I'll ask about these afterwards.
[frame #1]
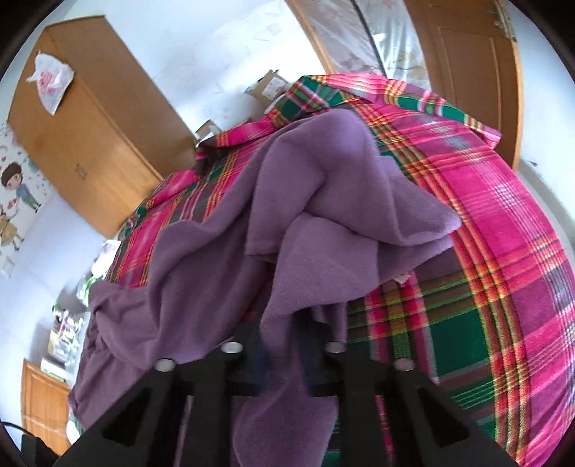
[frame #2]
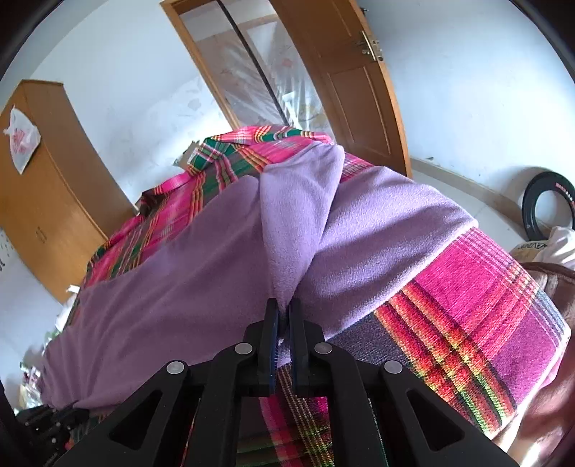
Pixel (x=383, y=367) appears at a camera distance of 6.5 centimeters.
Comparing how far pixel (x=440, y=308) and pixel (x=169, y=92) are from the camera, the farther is pixel (x=169, y=92).
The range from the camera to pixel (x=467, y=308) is 8.2 centimeters.
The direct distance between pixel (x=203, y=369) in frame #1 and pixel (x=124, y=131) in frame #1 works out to 116.7 centimeters.
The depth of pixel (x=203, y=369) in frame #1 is 6.7 centimeters.
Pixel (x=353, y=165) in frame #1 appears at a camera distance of 14.1 centimeters.
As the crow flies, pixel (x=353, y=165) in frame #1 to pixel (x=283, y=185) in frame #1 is 5.1 centimeters.
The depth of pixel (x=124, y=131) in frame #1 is 74.0 centimeters.
